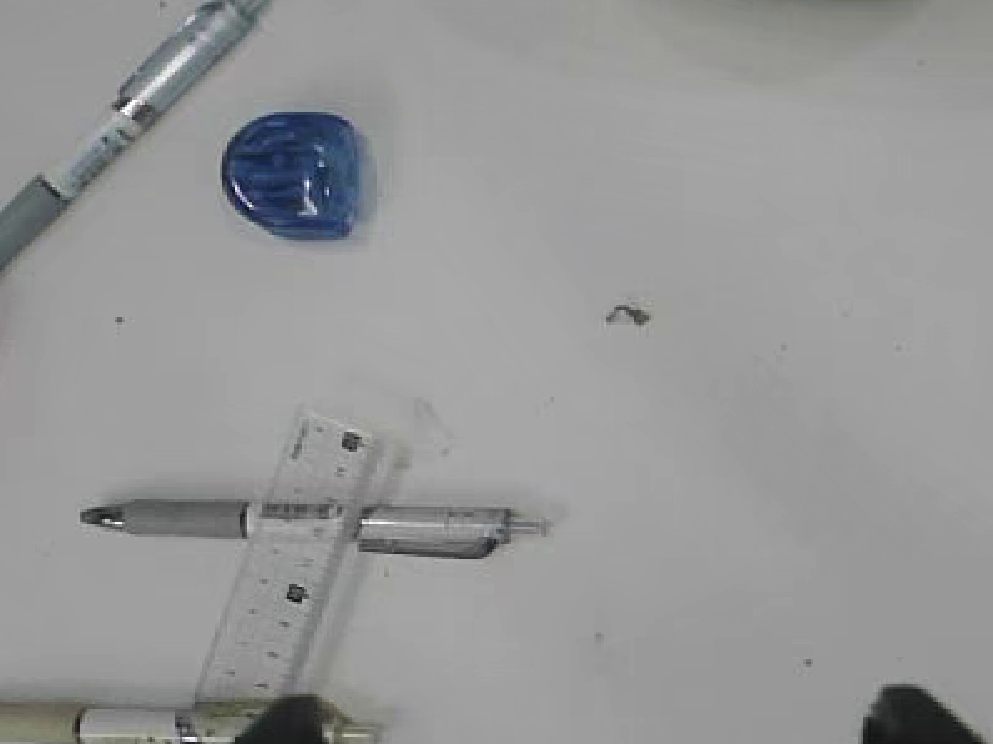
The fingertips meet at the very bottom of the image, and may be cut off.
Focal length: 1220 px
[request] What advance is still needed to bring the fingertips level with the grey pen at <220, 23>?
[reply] 32.1 centimeters
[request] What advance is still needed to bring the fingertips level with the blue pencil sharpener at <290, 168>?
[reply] 28.8 centimeters
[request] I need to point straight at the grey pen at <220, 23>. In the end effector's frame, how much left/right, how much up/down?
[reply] 11.1 centimeters to the left, then 4.0 centimeters up
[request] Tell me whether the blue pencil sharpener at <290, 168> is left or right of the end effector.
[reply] left
